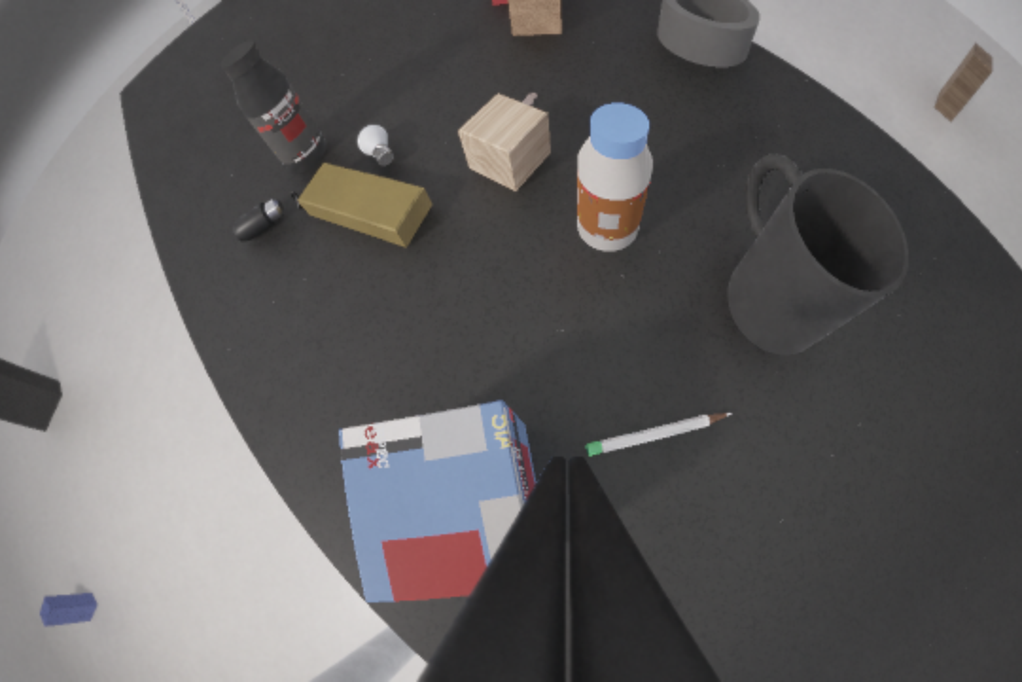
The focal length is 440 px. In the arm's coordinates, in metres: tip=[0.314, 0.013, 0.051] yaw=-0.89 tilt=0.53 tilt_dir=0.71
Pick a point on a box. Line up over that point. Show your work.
Box: at (434, 497)
Spot straight below the gripper: (572, 472)
Gap right in the image ≈ -0.056 m
Gap up in the image ≈ -0.013 m
Image right, in the arm's axes = (cos(yaw), sin(yaw)) = (cos(-0.89), sin(-0.89)) = (0.629, -0.777)
Image up, in the arm's axes = (-sin(yaw), cos(yaw)) = (0.777, 0.629)
Move = gap right × image right + gap up × image up = -0.056 × (0.629, -0.777) + (-0.013) × (0.777, 0.629) = (-0.045, 0.035) m
New position = tip + move = (0.314, 0.013) + (-0.045, 0.035) = (0.269, 0.048) m
Length of the move = √((-0.045)² + 0.035²) = 0.057 m
Lined up before the move (within 0.02 m)? 0.057 ≥ 0.02, so no
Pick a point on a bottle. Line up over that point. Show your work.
Bottle: at (614, 177)
Spot straight below the gripper: (572, 472)
Gap right in the image ≈ 0.023 m
Gap up in the image ≈ 0.147 m
Image right, in the arm's axes = (cos(yaw), sin(yaw)) = (cos(-0.89), sin(-0.89)) = (0.629, -0.777)
Image up, in the arm's axes = (-sin(yaw), cos(yaw)) = (0.777, 0.629)
Move = gap right × image right + gap up × image up = 0.023 × (0.629, -0.777) + 0.147 × (0.777, 0.629) = (0.129, 0.075) m
New position = tip + move = (0.314, 0.013) + (0.129, 0.075) = (0.443, 0.088) m
Length of the move = √(0.129² + 0.075²) = 0.149 m
Lined up before the move (within 0.02 m)? 0.149 ≥ 0.02, so no
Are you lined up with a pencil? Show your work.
Pencil: at (653, 434)
Spot straight below the gripper: (572, 472)
Gap right in the image ≈ 0.048 m
Gap up in the image ≈ 0.021 m
Image right, in the arm's axes = (cos(yaw), sin(yaw)) = (cos(-0.89), sin(-0.89)) = (0.629, -0.777)
Image up, in the arm's axes = (-sin(yaw), cos(yaw)) = (0.777, 0.629)
Move = gap right × image right + gap up × image up = 0.048 × (0.629, -0.777) + 0.021 × (0.777, 0.629) = (0.047, -0.024) m
New position = tip + move = (0.314, 0.013) + (0.047, -0.024) = (0.361, -0.011) m
Length of the move = √(0.047² + (-0.024)²) = 0.053 m
Lined up (within 0.02 m)? 0.053 ≥ 0.02, so no
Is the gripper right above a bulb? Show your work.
Bulb: at (375, 144)
Spot straight below the gripper: (572, 472)
Gap right in the image ≈ -0.156 m
Gap up in the image ≈ 0.238 m
Image right, in the arm's axes = (cos(yaw), sin(yaw)) = (cos(-0.89), sin(-0.89)) = (0.629, -0.777)
Image up, in the arm's axes = (-sin(yaw), cos(yaw)) = (0.777, 0.629)
Move = gap right × image right + gap up × image up = -0.156 × (0.629, -0.777) + 0.238 × (0.777, 0.629) = (0.087, 0.271) m
New position = tip + move = (0.314, 0.013) + (0.087, 0.271) = (0.401, 0.284) m
Length of the move = √(0.087² + 0.271²) = 0.285 m
Lined up (within 0.02 m)? 0.285 ≥ 0.02, so no
